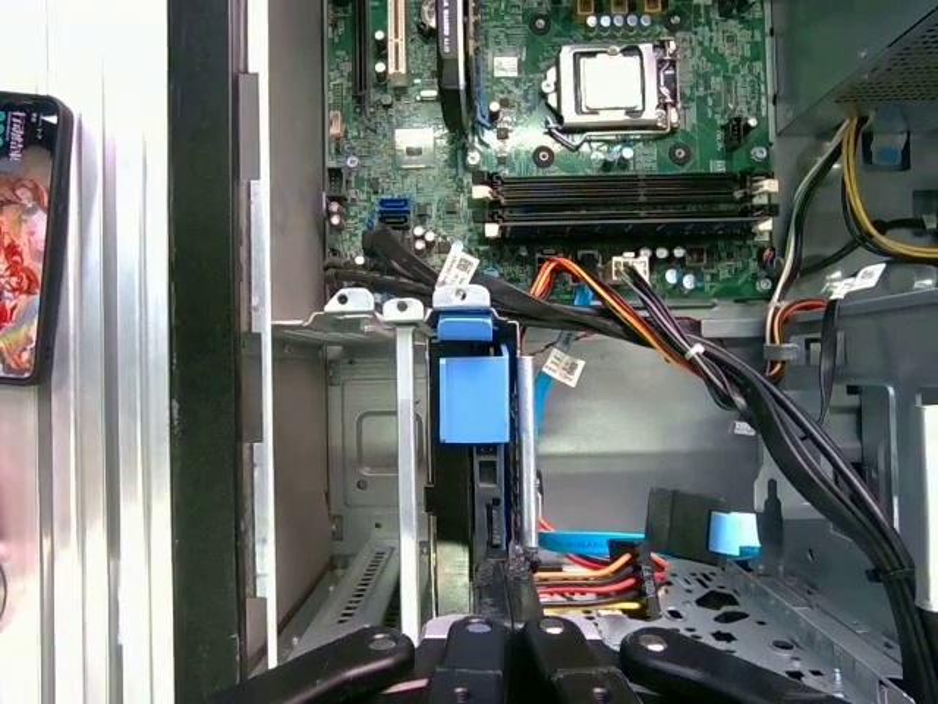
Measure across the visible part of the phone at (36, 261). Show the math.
Physical span: about 16.4 cm
Endpoints: (36, 96), (36, 383)
Span in pixels = 383 - 96 = 287 px
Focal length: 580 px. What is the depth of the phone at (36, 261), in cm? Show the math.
Depth = focal length * physical span / span in pixels = 580 * 16.4 / 287 = 33.1 cm
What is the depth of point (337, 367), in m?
0.33
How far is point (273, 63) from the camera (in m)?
0.24
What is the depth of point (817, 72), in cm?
28.8
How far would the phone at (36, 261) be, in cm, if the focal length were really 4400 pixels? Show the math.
Depth = focal length * physical span / span in pixels = 4400 * 16.4 / 287 = 251.4 cm
